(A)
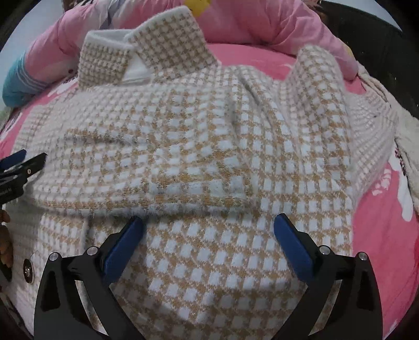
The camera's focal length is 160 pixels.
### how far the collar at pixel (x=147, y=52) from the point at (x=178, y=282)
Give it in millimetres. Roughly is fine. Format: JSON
{"result_mm": 207}

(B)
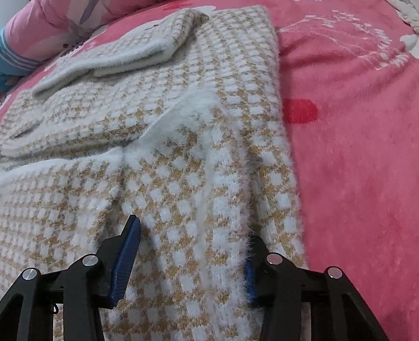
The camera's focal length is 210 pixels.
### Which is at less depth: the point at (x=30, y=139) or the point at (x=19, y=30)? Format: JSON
{"result": "point at (x=30, y=139)"}

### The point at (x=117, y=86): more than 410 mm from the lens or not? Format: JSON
{"result": false}

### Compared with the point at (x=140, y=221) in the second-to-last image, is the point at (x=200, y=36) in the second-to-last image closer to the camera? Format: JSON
{"result": false}

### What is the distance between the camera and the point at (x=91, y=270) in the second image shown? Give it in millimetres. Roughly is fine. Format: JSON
{"result_mm": 66}

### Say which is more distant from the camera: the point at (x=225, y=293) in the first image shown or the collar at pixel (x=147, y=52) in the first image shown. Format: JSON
{"result": "collar at pixel (x=147, y=52) in the first image shown"}

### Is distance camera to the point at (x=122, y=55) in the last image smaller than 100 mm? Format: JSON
{"result": false}

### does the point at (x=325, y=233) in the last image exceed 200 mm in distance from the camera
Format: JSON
{"result": false}

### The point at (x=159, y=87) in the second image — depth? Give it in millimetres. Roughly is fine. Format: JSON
{"result_mm": 155}

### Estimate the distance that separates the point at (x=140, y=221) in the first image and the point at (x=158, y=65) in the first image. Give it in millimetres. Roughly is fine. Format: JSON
{"result_mm": 157}

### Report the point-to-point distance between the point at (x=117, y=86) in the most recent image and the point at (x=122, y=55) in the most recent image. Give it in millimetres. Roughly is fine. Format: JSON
{"result_mm": 33}

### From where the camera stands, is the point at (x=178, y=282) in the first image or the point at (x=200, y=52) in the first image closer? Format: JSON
{"result": "point at (x=178, y=282) in the first image"}

